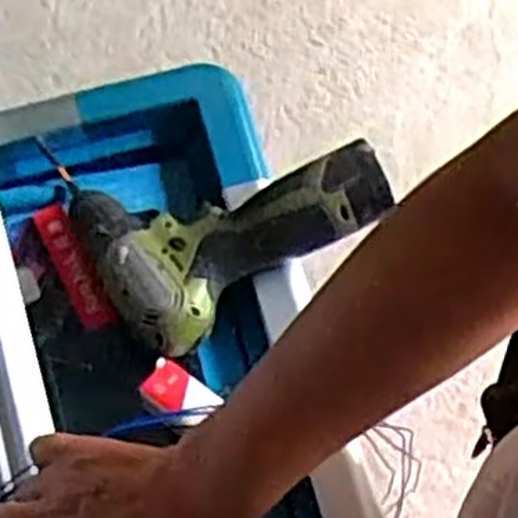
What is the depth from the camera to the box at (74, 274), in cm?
65.5
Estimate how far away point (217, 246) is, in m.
0.61
